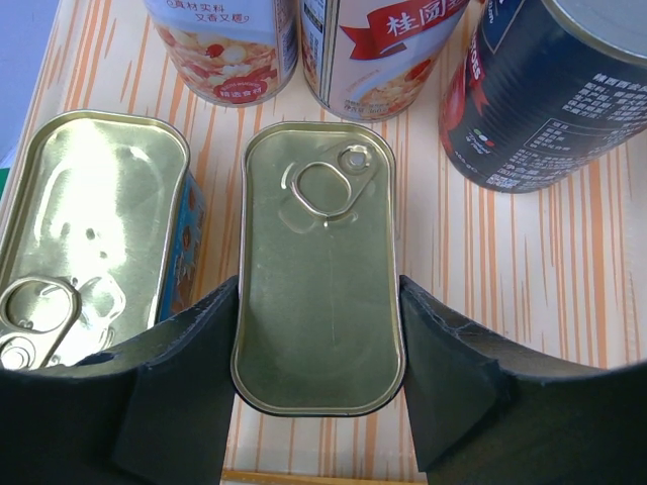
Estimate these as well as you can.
[request] What's the distance between point 352,383 and point 257,179? (in cm)
[reply] Around 7.5 centimetres.
[request] Find the depth of point 113,337. (in cm)
[reply] Around 12.4 centimetres.
[request] Next: depth of point 257,179 minus depth of point 143,357. (in cm)
[reply] Around 6.2 centimetres.
[request] For this image, determine the depth of point 352,383. (in cm)
[reply] Around 12.0 centimetres.
[request] What's the camera depth reading for point 315,392? (in cm)
[reply] Around 12.0 centimetres.
[request] Say the depth of point 81,347. (in cm)
[reply] Around 12.2 centimetres.
